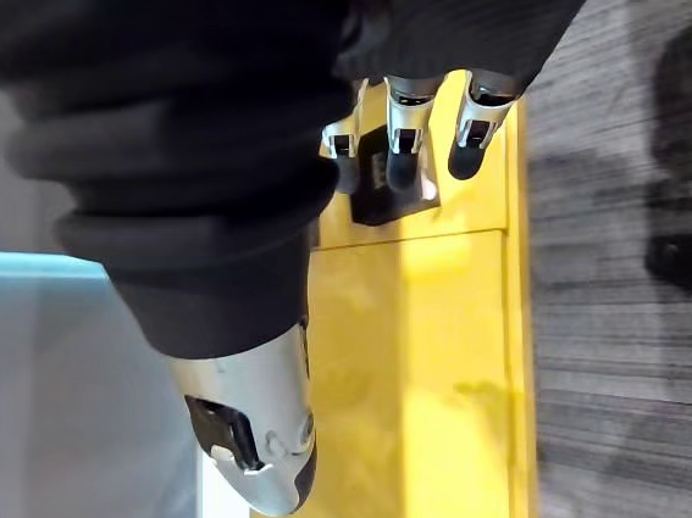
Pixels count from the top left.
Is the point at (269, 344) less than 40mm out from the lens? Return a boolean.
false

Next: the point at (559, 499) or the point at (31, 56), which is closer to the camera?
the point at (31, 56)

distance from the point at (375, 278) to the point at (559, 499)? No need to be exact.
451mm

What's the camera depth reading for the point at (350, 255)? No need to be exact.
481mm

